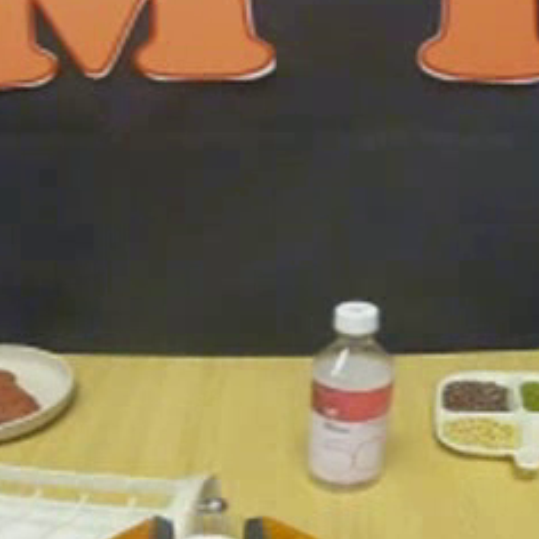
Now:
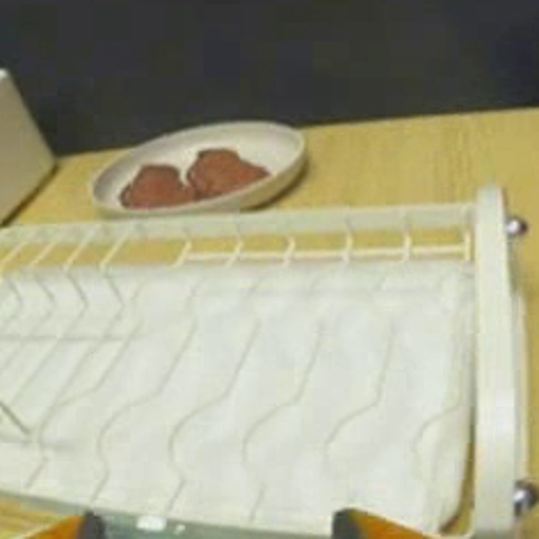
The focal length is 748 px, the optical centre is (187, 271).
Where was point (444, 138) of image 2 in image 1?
[203, 376]
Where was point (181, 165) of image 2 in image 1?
out of view
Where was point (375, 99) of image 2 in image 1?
[149, 329]
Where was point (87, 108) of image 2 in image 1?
out of view
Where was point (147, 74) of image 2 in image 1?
out of view
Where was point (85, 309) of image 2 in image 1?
out of view
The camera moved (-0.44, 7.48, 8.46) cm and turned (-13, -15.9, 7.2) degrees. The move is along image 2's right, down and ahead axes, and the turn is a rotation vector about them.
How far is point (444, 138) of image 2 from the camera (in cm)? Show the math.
Same point in image 1: (203, 376)
Lens distortion: too large to triangulate
Depth ≈ 63.4 cm
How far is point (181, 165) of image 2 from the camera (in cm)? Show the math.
Same point in image 1: out of view, so can't triangulate
Depth ≈ 71.7 cm
